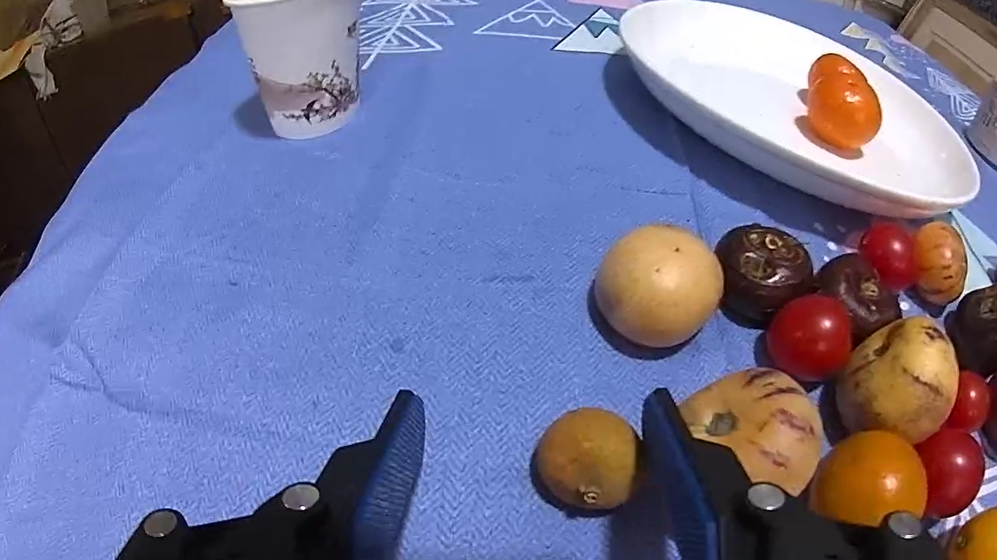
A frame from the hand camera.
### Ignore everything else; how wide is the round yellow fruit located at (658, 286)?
About 4.0 cm.

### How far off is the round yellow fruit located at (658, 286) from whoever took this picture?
About 14.9 cm.

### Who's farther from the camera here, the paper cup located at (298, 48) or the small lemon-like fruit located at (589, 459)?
The paper cup.

